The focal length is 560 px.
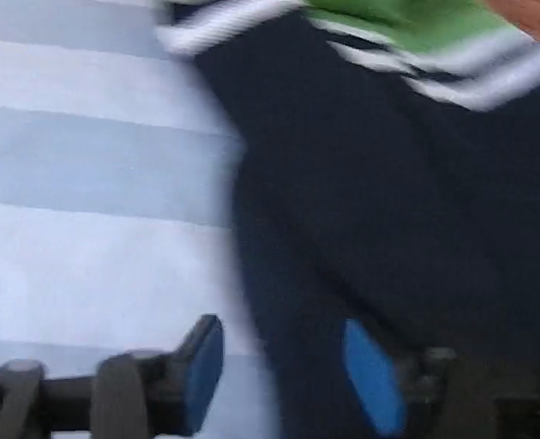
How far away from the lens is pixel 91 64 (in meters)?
0.280

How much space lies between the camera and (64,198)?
8.62 inches

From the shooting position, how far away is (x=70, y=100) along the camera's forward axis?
25.7cm

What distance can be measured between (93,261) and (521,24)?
0.558 m

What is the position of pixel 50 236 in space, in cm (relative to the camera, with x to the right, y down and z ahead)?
(-8.5, 0.7, 20.5)

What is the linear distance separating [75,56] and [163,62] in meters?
0.050

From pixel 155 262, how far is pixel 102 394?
0.423ft

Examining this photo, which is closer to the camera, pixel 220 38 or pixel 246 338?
pixel 246 338

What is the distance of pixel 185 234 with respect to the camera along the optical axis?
228 millimetres

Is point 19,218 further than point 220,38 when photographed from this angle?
No

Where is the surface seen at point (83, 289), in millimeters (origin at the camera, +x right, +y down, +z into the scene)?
(-68, 26, 196)

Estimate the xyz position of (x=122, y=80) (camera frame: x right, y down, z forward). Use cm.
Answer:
(-7.8, -7.2, 28.0)

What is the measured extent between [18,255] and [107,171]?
59 millimetres

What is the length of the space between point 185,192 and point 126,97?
68mm

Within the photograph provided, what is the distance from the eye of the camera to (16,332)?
0.577ft

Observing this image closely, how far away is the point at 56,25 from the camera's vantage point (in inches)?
11.60

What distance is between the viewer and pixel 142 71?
0.950 feet

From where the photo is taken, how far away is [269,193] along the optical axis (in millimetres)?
245

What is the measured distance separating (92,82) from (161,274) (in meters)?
0.119

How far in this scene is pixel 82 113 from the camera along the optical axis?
9.97 inches
